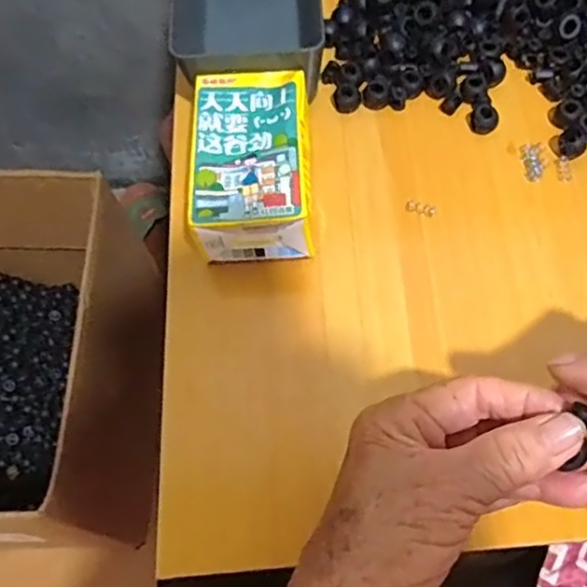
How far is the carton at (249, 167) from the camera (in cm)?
36.6
